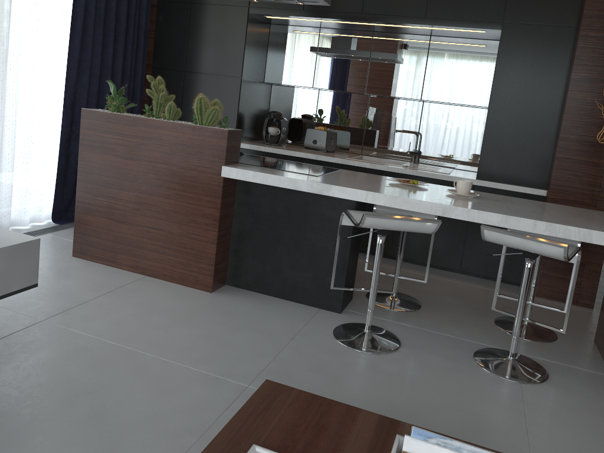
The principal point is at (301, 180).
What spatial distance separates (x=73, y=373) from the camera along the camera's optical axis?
6.75ft

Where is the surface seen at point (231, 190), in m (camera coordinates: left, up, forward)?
(0.42, -0.06, 3.09)

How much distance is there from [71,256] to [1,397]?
162 centimetres

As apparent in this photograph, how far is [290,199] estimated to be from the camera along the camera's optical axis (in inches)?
119

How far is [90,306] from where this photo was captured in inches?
106

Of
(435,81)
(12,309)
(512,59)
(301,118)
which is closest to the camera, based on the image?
(12,309)

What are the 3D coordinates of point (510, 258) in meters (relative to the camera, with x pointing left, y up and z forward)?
(-1.57, -0.59, 3.92)

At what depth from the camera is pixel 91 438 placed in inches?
66.7

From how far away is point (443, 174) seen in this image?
13.1ft

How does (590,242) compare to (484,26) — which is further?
(484,26)

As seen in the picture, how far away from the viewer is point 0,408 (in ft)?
5.87

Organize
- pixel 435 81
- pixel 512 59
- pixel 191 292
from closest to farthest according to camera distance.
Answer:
pixel 191 292
pixel 512 59
pixel 435 81

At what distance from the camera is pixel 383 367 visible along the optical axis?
242 centimetres

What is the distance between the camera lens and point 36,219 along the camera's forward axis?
400 centimetres

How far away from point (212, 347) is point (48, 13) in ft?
9.21

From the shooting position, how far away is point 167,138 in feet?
10.1

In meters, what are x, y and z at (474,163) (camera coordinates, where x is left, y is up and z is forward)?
(-1.52, 0.15, 4.59)

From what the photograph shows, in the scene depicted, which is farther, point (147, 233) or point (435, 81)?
point (435, 81)

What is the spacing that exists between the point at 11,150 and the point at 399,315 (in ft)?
9.40

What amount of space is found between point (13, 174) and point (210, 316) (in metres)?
2.00

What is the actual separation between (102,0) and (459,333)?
360 cm

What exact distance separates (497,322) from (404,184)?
1.01 m

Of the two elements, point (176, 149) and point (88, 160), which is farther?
point (88, 160)
